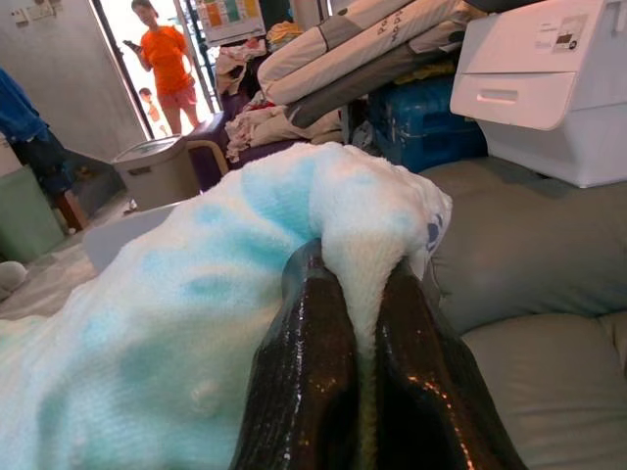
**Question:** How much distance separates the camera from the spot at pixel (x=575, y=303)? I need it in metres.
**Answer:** Approx. 0.646 m

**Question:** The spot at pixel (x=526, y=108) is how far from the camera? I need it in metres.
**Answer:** Approx. 0.711 m

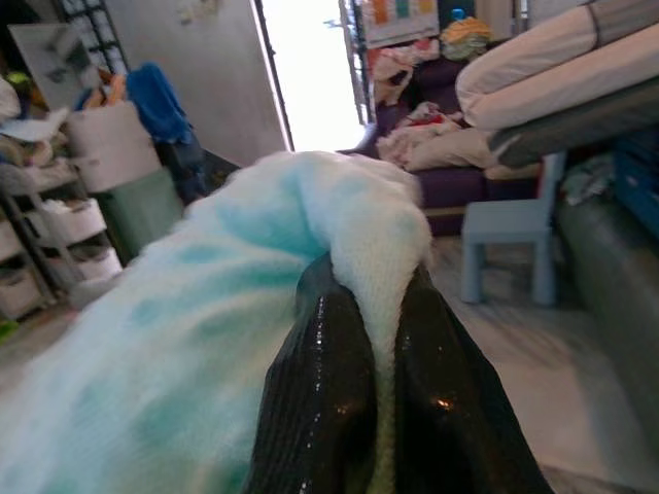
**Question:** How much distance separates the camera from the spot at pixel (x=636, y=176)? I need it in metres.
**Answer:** Approx. 0.974 m

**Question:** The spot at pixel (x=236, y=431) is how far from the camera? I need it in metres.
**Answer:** Approx. 0.078 m

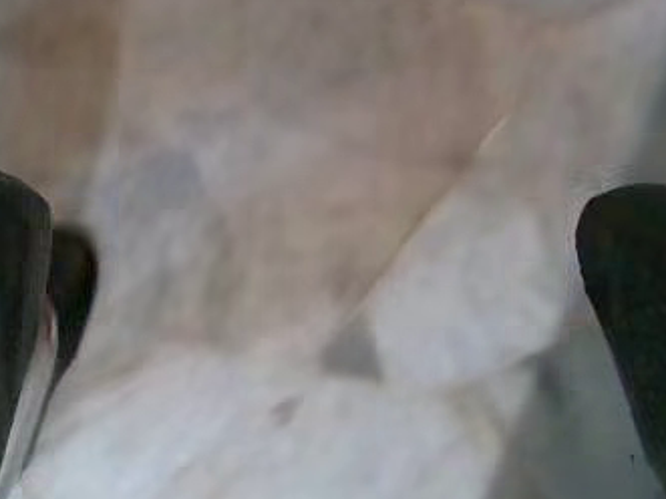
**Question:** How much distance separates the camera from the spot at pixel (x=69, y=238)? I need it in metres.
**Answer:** Approx. 0.627 m

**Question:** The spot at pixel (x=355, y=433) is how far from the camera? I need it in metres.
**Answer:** Approx. 0.697 m

